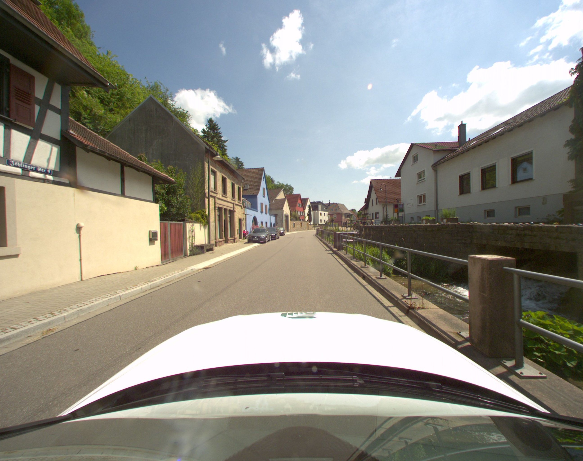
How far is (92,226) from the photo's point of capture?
6.31m

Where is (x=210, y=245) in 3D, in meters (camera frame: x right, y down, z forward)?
(-5.46, 1.03, 14.03)

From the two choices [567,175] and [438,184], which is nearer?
[567,175]

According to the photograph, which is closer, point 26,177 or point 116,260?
point 26,177

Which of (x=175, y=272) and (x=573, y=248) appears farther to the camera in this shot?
(x=175, y=272)

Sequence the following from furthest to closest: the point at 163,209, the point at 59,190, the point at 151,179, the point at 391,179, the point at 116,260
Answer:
the point at 391,179, the point at 163,209, the point at 151,179, the point at 116,260, the point at 59,190

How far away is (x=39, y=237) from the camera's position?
16.3 feet

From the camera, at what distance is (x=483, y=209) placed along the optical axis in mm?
17222

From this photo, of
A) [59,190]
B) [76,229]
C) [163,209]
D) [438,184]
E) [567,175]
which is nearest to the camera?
[59,190]

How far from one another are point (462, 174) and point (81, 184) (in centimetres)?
2508

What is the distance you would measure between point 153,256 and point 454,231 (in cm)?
1227

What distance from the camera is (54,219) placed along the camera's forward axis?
5.30 metres

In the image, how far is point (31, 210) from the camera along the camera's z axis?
189 inches

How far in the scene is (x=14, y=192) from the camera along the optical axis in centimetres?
452

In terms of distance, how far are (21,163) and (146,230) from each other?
166 inches

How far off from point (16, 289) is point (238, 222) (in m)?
18.8

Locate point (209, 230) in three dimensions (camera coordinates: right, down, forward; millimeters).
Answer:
(-5969, 111, 15114)

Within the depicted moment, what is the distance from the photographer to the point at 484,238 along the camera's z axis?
7.70 metres

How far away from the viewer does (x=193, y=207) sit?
15.0 metres

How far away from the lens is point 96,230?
6.43m

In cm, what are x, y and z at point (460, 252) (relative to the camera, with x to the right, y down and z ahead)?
(636, 89, 843)

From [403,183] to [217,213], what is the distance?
25.7 m

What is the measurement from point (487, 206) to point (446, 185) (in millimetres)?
5500
